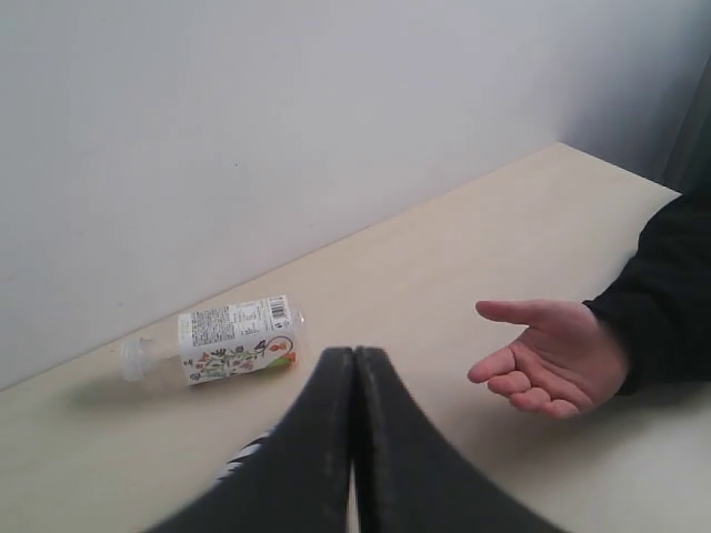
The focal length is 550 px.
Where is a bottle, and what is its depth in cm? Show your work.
Location: (218, 343)
Endpoints: (123, 362), (303, 326)
Apparent size = √((303 − 123)² + (362 − 326)²) = 184 px
Actual size ≈ 17.6 cm
Distance = focal length × actual size ÷ apparent size = 550 × 17.6 ÷ 184 = 52.6 cm
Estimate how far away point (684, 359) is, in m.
0.44
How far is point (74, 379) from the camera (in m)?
0.58
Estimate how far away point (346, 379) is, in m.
0.10
